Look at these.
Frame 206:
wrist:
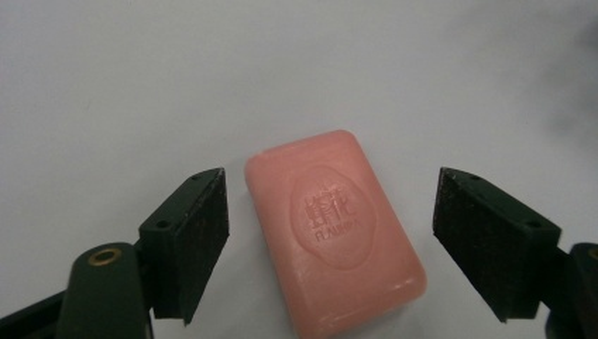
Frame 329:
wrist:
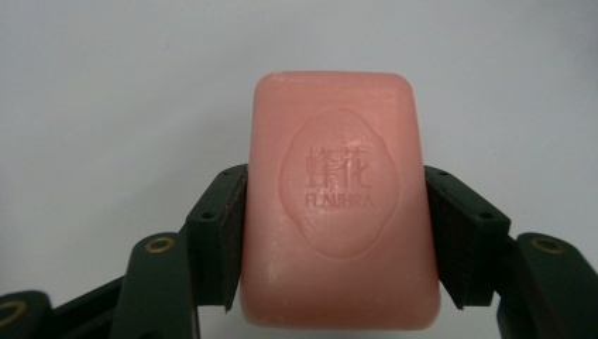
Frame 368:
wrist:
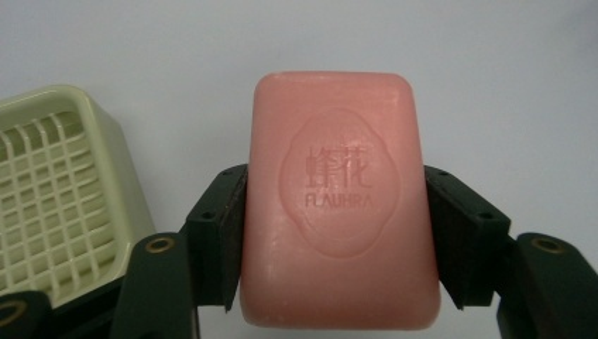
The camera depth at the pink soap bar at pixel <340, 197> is 0.081 meters.
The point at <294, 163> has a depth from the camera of 0.084 meters.
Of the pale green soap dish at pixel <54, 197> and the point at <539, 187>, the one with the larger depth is the point at <539, 187>.
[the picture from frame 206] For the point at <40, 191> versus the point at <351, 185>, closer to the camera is the point at <351, 185>.
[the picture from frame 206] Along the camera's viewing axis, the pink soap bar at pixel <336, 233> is 0.115 meters out.
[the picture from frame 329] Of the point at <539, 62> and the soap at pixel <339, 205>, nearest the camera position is the soap at pixel <339, 205>.
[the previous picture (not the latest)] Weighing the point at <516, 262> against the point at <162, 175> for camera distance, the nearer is the point at <516, 262>.
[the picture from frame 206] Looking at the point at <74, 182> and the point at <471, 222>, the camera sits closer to the point at <471, 222>.
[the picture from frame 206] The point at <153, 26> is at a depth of 0.201 meters.
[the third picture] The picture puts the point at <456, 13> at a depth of 0.252 meters.
